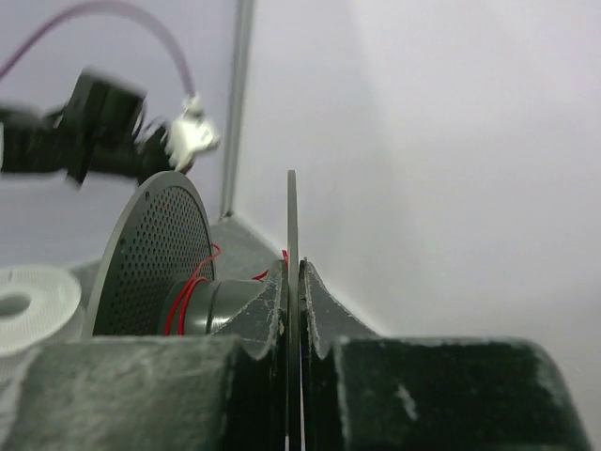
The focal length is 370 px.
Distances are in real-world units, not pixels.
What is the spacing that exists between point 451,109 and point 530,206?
186 mm

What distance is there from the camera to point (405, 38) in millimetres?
589

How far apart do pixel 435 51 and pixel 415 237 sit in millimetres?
310

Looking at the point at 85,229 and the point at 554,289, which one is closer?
the point at 554,289

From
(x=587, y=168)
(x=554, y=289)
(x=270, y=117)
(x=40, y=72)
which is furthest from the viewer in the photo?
(x=270, y=117)

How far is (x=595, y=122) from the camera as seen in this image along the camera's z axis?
45.0 cm

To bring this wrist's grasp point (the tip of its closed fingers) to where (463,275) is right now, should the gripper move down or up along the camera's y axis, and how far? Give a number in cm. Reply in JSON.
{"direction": "down", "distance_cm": 6.7}

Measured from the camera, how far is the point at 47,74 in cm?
62.6

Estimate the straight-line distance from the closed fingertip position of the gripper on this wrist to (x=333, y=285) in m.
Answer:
0.727

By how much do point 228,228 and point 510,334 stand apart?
68.2cm

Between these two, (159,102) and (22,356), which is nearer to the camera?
(22,356)

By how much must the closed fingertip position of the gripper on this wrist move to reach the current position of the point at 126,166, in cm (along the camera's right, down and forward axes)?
(-22.1, -9.5, 32.2)

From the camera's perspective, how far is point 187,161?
50.6 cm

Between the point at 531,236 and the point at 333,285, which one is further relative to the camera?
the point at 333,285

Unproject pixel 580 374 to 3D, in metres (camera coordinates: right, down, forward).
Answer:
(0.414, 0.218, 0.534)

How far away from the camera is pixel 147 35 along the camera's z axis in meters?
0.704

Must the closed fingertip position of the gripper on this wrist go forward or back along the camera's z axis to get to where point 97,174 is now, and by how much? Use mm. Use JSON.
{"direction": "forward", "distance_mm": 304}

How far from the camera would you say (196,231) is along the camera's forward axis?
0.224m

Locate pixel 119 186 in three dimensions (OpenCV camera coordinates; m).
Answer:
(-0.404, -0.089, 0.823)

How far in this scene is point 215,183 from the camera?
39.93 inches

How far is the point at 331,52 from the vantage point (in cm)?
69.3

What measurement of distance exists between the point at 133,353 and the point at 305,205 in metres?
0.826

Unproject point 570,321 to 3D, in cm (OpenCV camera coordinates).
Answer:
(39.3, 13.8, 52.5)

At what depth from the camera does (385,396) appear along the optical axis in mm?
30

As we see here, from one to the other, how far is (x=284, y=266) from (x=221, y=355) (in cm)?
10.5

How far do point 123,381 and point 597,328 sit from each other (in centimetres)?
65.1

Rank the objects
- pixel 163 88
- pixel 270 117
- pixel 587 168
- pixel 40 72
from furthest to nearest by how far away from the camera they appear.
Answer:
pixel 270 117 → pixel 163 88 → pixel 40 72 → pixel 587 168
